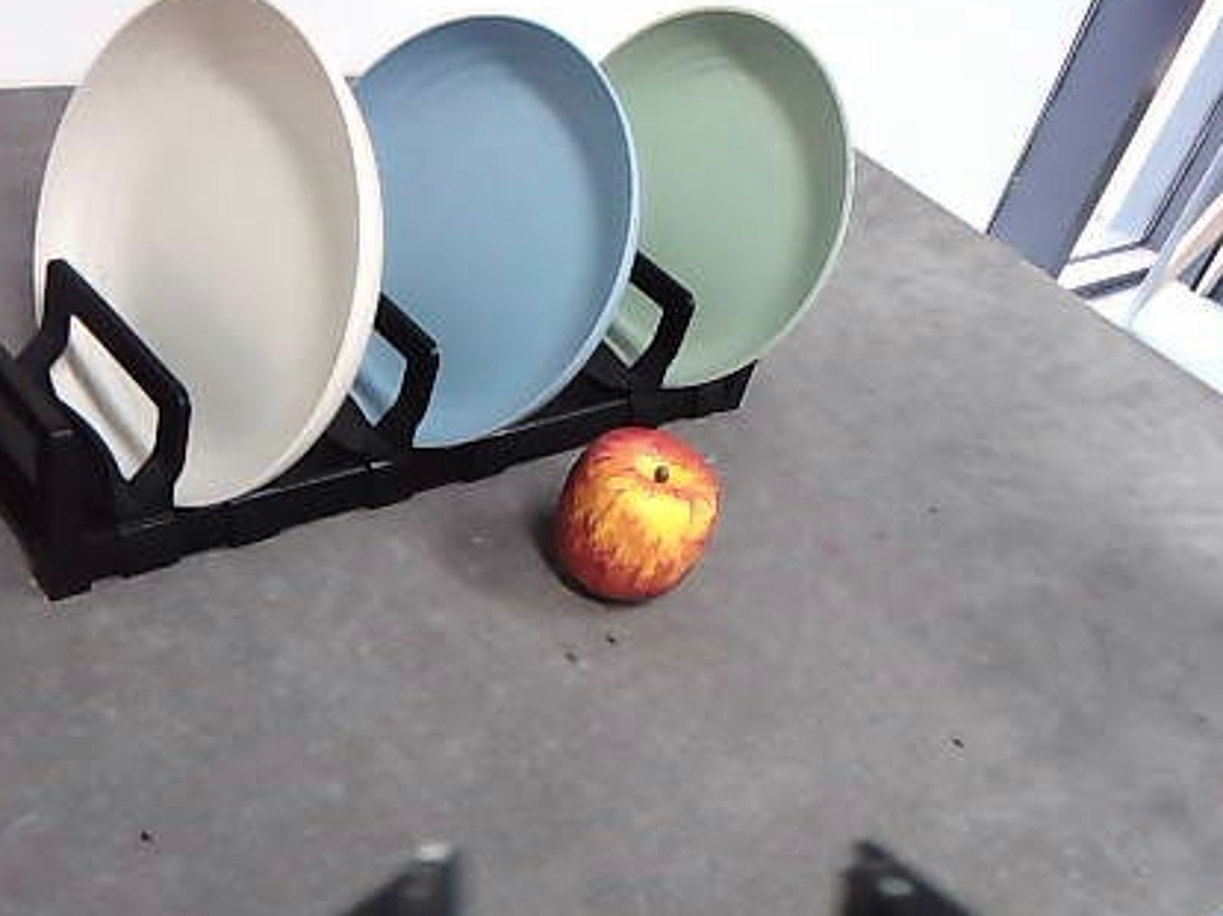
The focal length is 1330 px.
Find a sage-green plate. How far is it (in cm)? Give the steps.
Pixel: (729, 181)
Edge pixels: (709, 10), (774, 339)
Apparent span = sqrt((774 - 709)^2 + (339 - 10)^2) = 335 px
True span ≈ 17.6 cm
Depth = focal length * true span / apparent span = 1330 * 17.6 / 335 = 69.9 cm
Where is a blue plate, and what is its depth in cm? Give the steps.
Pixel: (499, 225)
Edge pixels: (481, 20), (533, 411)
Apparent span = sqrt((533 - 481)^2 + (411 - 20)^2) = 394 px
True span ≈ 18.6 cm
Depth = focal length * true span / apparent span = 1330 * 18.6 / 394 = 62.8 cm
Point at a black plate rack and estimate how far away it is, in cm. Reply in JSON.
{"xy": [16, 431], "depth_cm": 52.2}
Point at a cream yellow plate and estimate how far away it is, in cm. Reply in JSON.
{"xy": [207, 225], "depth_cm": 56.1}
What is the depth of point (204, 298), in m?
0.564
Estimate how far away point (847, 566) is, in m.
0.688
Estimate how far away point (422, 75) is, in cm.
63.3
